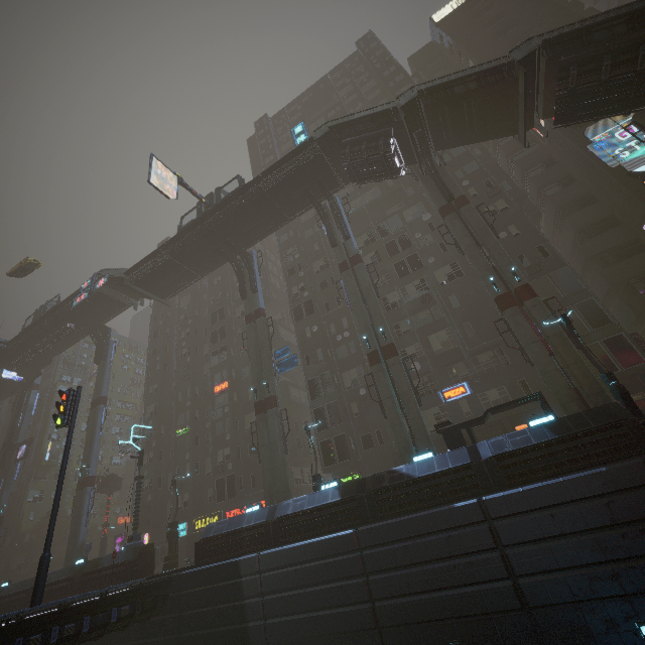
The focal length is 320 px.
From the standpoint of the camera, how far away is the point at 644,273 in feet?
82.4

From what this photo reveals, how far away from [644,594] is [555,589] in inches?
99.5

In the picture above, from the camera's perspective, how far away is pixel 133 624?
17703 millimetres

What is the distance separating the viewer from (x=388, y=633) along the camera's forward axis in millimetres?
13594

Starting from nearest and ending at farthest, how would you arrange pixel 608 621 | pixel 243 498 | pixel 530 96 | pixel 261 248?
pixel 608 621, pixel 530 96, pixel 243 498, pixel 261 248

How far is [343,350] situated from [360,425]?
7734mm

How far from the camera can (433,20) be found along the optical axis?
146 ft

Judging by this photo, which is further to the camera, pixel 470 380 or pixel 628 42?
pixel 470 380

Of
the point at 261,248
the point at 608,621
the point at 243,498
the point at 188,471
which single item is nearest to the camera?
the point at 608,621

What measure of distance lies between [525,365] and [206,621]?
26.3m

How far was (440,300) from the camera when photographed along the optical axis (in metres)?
29.8

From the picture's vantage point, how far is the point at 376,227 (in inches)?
1463

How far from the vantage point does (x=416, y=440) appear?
1980 centimetres

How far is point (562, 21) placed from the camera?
34.1 m

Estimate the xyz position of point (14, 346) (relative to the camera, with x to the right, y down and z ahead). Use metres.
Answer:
(-41.74, 3.21, 43.72)

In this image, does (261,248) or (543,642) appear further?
(261,248)

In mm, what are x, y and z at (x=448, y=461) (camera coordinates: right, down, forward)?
(6070, 6650, 15477)

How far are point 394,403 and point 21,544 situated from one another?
6437 centimetres

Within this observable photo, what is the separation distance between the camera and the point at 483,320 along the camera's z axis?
2728 cm

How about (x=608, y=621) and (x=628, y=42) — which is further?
(x=628, y=42)

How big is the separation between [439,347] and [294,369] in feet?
76.1

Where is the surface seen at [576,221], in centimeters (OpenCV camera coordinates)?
(2260, -899, 2864)

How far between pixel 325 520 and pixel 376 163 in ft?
80.9
